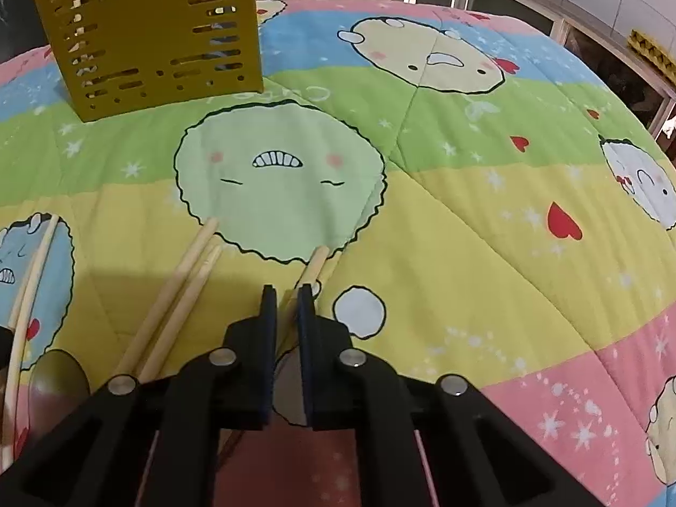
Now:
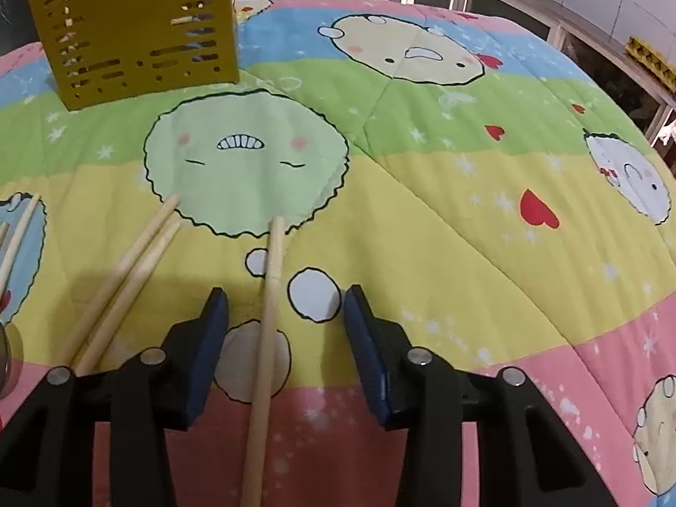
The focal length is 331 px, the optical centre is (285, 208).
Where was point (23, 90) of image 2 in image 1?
[31, 100]
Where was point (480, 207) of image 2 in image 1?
[512, 222]
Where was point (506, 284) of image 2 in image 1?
[536, 297]
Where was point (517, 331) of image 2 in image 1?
[547, 340]
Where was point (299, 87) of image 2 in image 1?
[328, 98]
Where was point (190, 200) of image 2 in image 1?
[230, 223]
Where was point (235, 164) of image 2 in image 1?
[273, 183]
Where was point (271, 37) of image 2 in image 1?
[291, 42]
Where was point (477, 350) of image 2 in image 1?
[513, 361]
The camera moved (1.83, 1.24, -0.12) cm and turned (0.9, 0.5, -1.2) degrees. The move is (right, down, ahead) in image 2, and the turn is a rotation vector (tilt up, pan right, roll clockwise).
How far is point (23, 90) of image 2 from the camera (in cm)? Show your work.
Match in image 1: (31, 100)
Lens distortion: too large to triangulate
Depth by eye ≈ 25.3 cm
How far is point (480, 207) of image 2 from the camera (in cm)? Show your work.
Match in image 1: (512, 222)
Lens distortion: too large to triangulate
Depth by eye ≈ 14.2 cm
